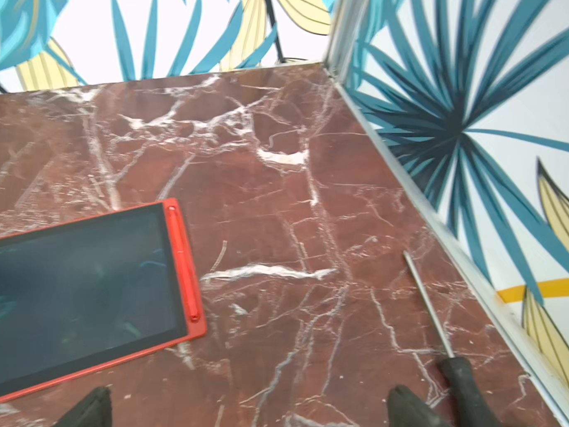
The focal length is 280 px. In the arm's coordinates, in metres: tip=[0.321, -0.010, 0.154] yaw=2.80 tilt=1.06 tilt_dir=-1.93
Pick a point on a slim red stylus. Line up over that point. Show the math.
Slim red stylus: at (183, 262)
Spot straight below the gripper: (242, 424)
Gap right in the picture ≈ -0.060 m
Gap up in the picture ≈ 0.123 m
Picture right, in the arm's axes = (cos(yaw), sin(yaw)) = (cos(2.80), sin(2.80)) = (-0.942, 0.335)
Picture up, in the arm's axes = (-sin(yaw), cos(yaw)) = (-0.335, -0.942)
Move = gap right · picture right + gap up · picture up = -0.060 · (-0.942, 0.335) + 0.123 · (-0.335, -0.942) = (0.015, -0.136) m
New position = tip + move = (0.321, -0.010) + (0.015, -0.136) = (0.336, -0.146) m
Length of the move = √(0.015² + (-0.136)²) = 0.137 m
Already lined up (within 0.02 m)? 0.137 ≥ 0.02, so no
